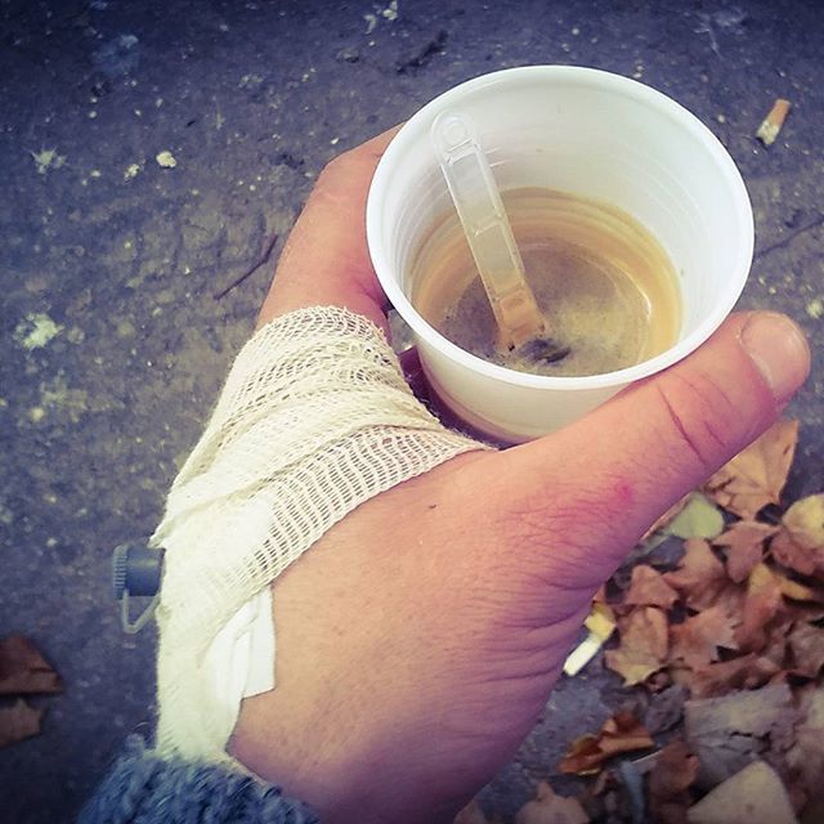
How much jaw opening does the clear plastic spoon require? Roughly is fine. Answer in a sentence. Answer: A gripper closing on the clear plastic spoon needs an opening of about 1 centimeter.
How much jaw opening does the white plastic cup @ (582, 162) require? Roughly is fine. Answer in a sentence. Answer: A gripper closing on the white plastic cup @ (582, 162) needs an opening of about 7 centimeters.
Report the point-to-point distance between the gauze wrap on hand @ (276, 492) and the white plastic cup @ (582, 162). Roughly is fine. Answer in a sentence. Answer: The 3D distance between the gauze wrap on hand @ (276, 492) and the white plastic cup @ (582, 162) comes to 10 centimeters.
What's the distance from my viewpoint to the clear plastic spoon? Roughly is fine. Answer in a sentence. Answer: From the viewpoint of this photo, the clear plastic spoon is 33 centimeters away.
